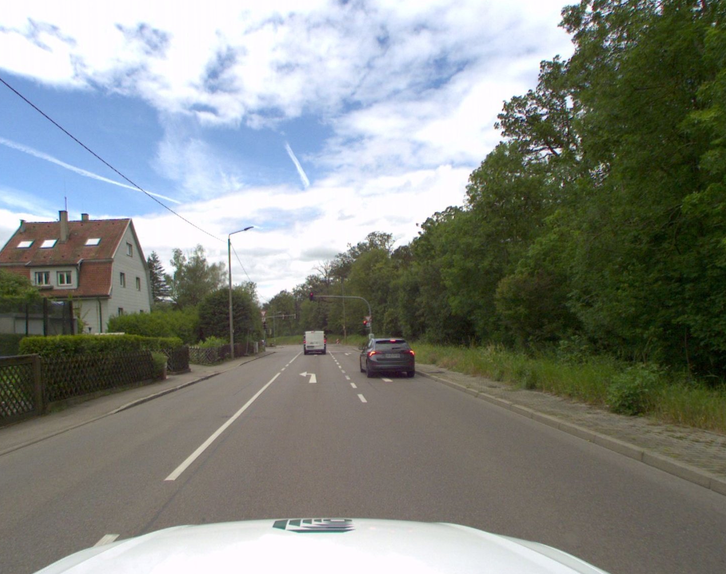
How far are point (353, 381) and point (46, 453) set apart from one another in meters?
10.9

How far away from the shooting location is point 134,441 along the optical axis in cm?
699

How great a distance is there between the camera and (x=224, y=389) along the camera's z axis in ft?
48.3

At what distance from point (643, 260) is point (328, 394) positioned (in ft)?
34.2

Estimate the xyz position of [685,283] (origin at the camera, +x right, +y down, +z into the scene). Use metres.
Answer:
(8.60, 0.01, 14.35)

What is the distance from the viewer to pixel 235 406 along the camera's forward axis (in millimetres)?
10656

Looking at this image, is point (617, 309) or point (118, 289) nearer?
point (617, 309)

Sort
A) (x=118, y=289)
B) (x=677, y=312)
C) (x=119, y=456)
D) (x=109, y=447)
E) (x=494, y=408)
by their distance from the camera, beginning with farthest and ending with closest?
(x=118, y=289), (x=677, y=312), (x=494, y=408), (x=109, y=447), (x=119, y=456)

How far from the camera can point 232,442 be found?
677cm

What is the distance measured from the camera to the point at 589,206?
44.1 ft

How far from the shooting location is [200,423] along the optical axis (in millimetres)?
8467

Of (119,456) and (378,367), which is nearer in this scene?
(119,456)

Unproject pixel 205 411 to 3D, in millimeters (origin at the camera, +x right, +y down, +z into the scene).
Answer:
(-3454, 2664, 10018)

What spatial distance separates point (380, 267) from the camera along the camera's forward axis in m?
62.9

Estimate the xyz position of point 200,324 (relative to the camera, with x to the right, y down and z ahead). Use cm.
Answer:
(-1349, 304, 3851)

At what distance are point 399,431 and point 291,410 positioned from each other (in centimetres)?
311

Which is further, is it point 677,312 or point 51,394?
point 677,312

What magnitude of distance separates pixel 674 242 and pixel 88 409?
17533 millimetres

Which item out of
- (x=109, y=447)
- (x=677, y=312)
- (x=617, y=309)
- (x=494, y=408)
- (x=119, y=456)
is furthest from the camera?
(x=617, y=309)

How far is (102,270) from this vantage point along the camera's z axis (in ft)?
120

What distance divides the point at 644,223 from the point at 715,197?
20.5 feet

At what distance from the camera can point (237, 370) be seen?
23990 millimetres

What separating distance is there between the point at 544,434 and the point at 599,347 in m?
16.0
